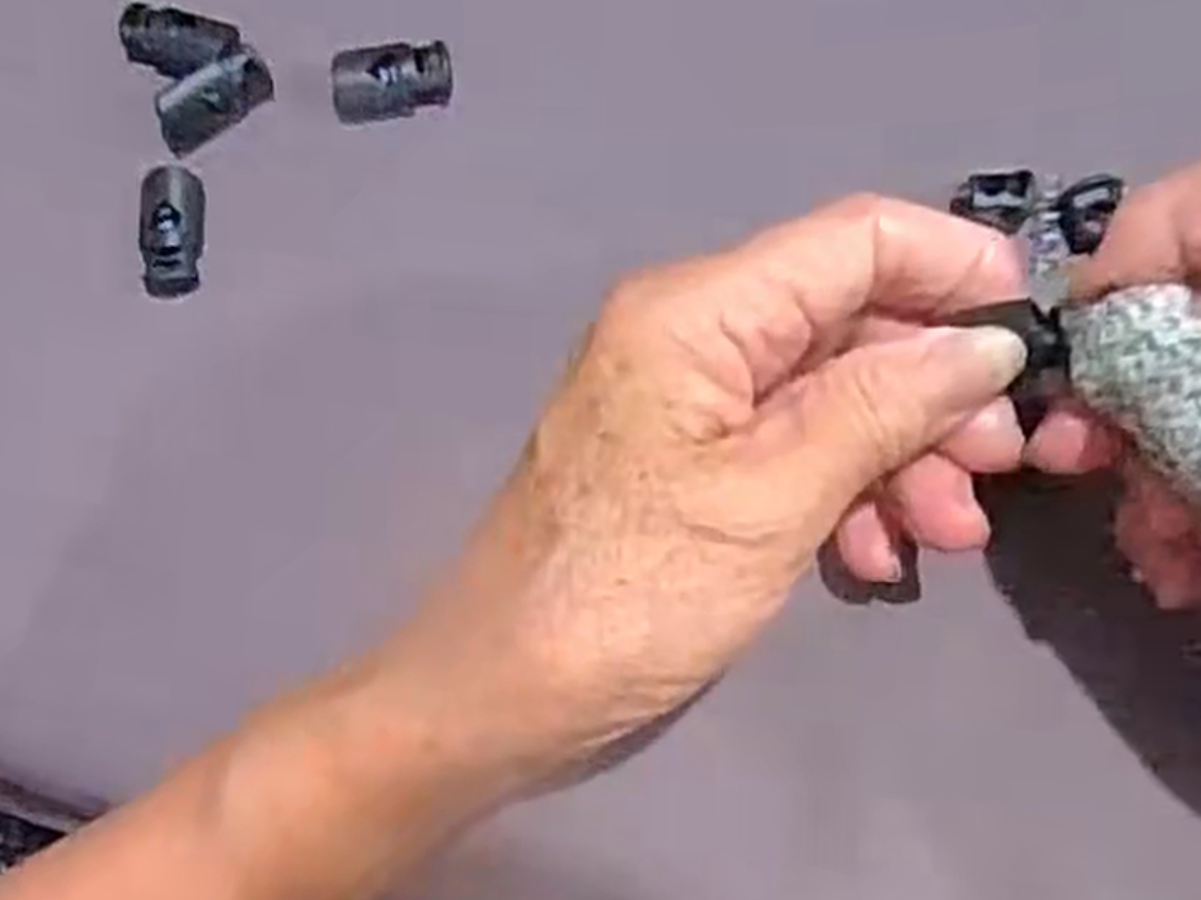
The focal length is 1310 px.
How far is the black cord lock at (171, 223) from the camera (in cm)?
31.3
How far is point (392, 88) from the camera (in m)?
0.306
